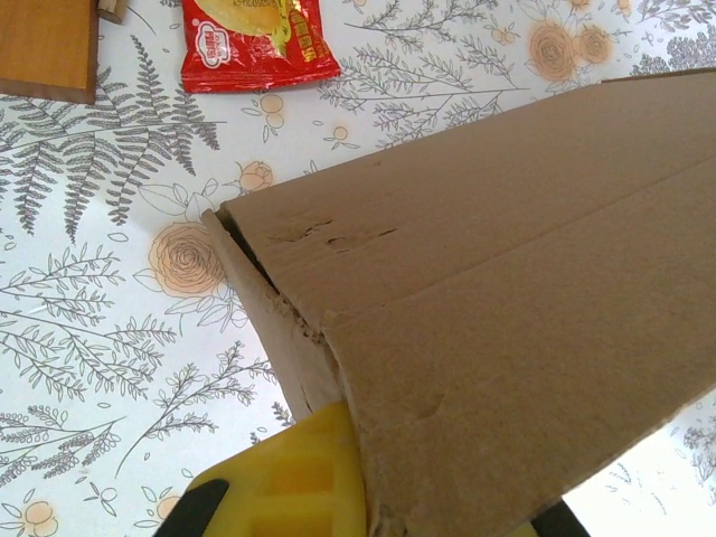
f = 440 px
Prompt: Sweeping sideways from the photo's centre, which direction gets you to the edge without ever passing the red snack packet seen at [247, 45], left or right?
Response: right

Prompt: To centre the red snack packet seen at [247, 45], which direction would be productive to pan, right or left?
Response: left

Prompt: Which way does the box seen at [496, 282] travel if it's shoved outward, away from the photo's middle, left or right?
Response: right

